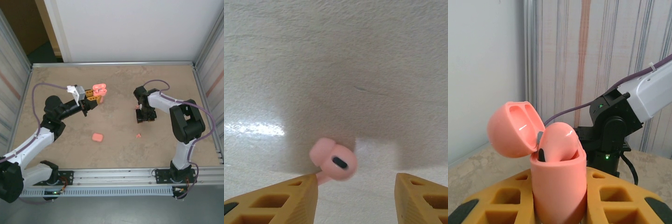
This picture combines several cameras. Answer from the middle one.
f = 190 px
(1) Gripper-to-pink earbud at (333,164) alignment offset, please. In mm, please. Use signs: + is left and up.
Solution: +10, +17
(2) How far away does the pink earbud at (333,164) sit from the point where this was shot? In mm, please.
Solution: 81
